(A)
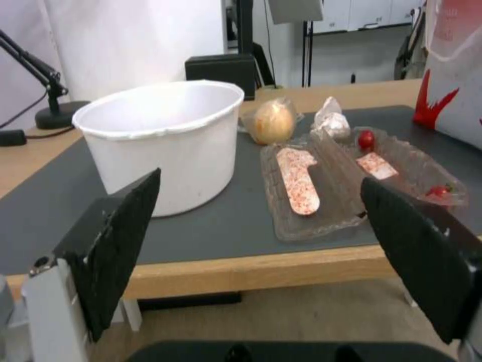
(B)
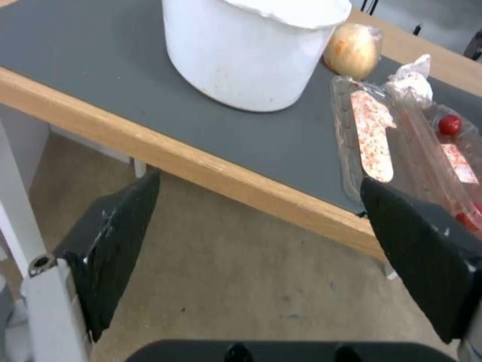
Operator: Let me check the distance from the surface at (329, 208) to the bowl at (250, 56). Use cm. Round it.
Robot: 13
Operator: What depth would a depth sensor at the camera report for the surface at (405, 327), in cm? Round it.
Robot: 107
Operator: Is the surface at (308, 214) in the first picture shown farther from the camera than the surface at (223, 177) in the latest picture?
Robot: yep
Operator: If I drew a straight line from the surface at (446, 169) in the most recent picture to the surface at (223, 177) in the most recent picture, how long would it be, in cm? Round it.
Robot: 24
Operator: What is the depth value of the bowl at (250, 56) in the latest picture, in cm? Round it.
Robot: 22
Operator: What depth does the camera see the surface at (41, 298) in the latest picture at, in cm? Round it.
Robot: 6
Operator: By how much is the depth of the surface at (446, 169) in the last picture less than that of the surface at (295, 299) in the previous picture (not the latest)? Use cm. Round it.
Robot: 91
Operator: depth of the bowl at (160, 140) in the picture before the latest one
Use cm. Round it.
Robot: 25
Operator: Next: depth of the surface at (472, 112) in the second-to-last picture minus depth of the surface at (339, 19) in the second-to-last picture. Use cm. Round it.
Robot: -237
